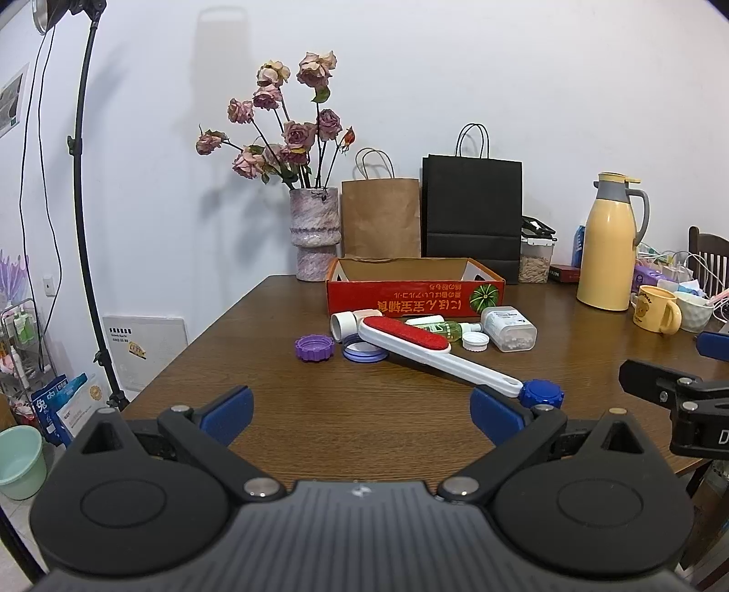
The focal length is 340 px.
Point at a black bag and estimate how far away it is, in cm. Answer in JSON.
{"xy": [472, 198], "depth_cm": 80.1}
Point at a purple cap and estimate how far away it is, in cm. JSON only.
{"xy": [312, 348], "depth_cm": 46.0}
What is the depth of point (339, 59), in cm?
79.2
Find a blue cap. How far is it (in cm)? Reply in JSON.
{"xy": [535, 391], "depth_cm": 34.2}
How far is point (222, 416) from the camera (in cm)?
11.0
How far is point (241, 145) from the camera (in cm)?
88.1
